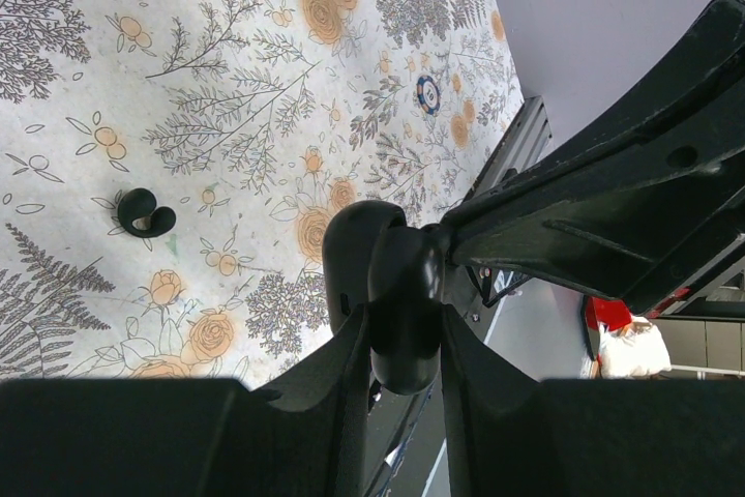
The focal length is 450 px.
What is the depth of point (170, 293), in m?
0.241
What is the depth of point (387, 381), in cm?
14.7
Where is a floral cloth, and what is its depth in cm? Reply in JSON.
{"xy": [275, 109], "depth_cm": 30.4}
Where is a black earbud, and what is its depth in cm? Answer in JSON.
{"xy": [138, 204], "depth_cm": 21.8}
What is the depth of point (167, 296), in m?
0.239
